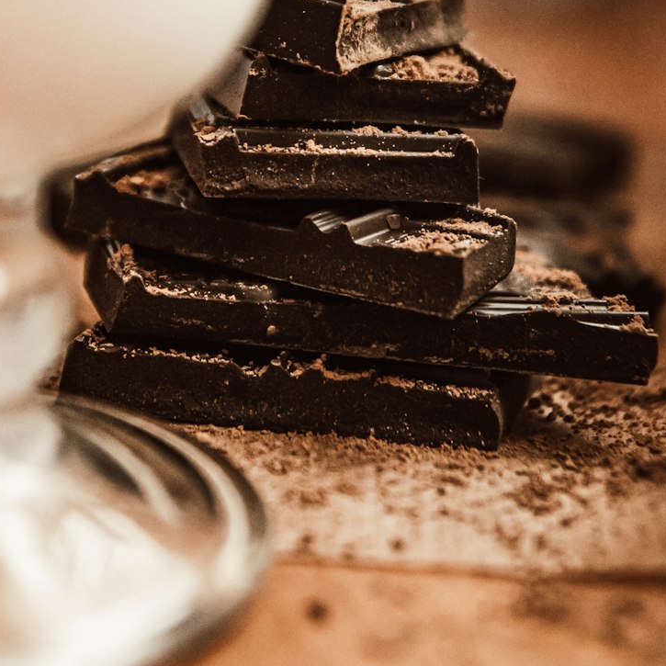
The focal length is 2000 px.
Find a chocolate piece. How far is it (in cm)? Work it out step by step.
Pixel: (377, 332)
Opposite edges: (89, 294), (655, 344)
Span in pixels = sqrt((655 - 89)^2 + (344 - 294)^2) = 568 px
True span: about 6.2 cm
Distance from the camera = focal length * true span / span in pixels = 2000 * 6.2 / 568 = 21.8 cm
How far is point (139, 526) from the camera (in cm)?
18.6
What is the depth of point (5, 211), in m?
0.181
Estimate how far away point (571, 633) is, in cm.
18.1
